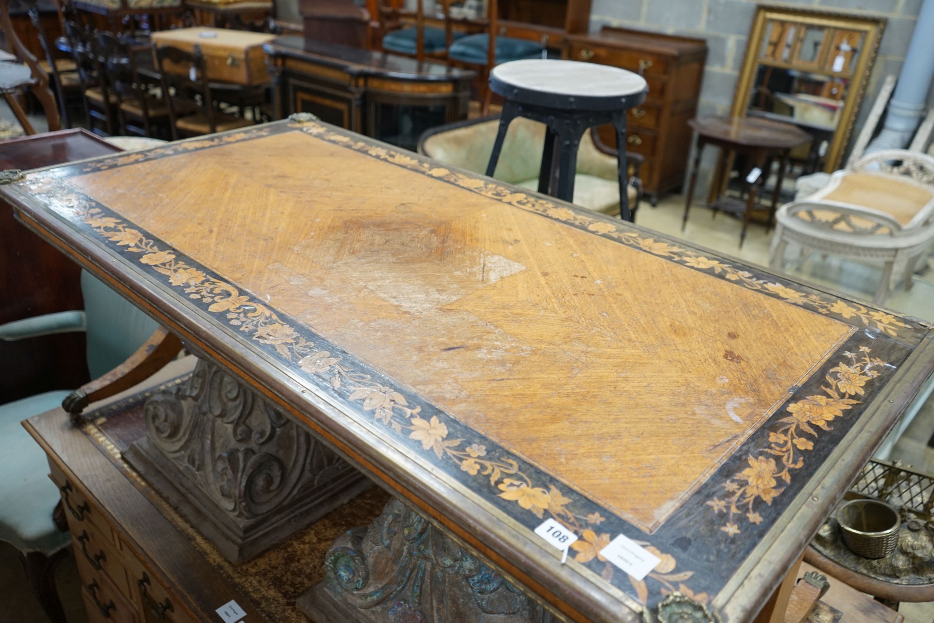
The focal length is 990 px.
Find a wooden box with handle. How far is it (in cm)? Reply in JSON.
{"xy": [222, 52], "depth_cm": 428.1}
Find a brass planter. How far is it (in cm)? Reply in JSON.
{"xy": [870, 528], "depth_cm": 171.4}
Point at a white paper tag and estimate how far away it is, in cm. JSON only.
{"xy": [629, 557], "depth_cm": 102.9}
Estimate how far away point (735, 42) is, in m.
3.99
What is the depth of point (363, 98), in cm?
362.1
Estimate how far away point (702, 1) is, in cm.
402.1
